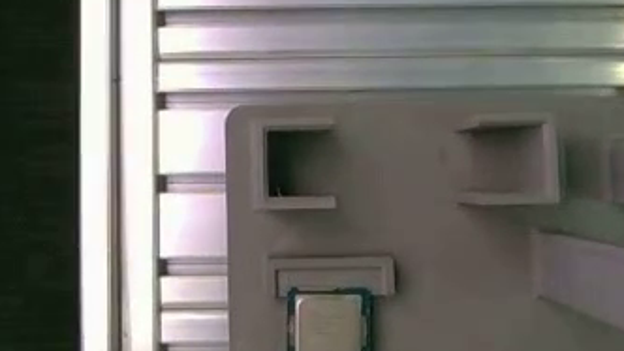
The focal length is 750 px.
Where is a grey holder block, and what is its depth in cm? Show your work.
Pixel: (373, 274)
Opposite edges: (271, 277), (393, 277)
Apparent size = 393 − 271 = 122 px
Real size ≈ 5.5 cm
Distance = focal length × real size / apparent size = 750 × 5.5 / 122 = 33.8 cm
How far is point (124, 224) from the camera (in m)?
0.358
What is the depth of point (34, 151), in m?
1.213
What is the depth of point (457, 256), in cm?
34.7
